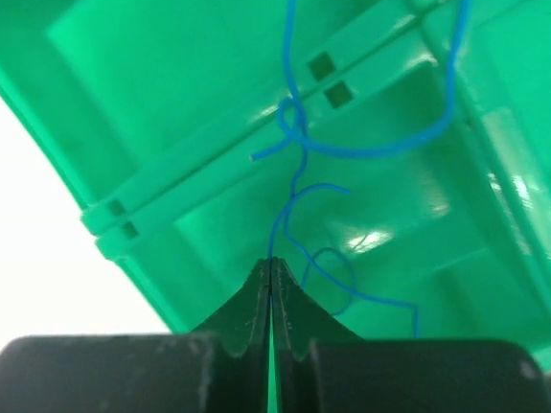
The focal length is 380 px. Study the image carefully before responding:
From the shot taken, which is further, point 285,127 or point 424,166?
point 424,166

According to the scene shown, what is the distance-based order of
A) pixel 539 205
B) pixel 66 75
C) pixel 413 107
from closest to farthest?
pixel 539 205
pixel 413 107
pixel 66 75

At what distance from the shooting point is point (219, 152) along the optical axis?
125mm

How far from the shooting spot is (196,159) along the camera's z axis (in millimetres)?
127

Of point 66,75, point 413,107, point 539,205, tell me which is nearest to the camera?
point 539,205

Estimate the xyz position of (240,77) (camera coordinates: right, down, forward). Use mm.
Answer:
(-18, -65, 192)

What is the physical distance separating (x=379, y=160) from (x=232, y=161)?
0.306 ft

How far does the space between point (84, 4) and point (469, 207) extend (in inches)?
8.76

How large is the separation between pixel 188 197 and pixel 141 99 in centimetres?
10.2

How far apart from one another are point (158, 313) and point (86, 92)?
0.13 m

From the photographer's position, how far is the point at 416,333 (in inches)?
8.26

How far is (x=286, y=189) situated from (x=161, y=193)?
3.32 inches

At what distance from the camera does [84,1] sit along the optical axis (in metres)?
0.20

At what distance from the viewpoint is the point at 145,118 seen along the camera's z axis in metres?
0.21

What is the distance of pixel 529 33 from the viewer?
16.0cm

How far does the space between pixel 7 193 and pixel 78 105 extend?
9.7 cm

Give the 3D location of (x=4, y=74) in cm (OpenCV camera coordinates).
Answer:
(-12.4, -6.0, 17.1)

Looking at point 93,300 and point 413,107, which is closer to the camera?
point 413,107

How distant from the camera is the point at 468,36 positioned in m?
0.10

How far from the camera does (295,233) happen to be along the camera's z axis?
0.21 metres

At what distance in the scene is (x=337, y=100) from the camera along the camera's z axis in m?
0.11

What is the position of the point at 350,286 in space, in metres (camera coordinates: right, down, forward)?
(0.042, 0.045, 0.209)

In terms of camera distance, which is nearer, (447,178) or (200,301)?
(447,178)
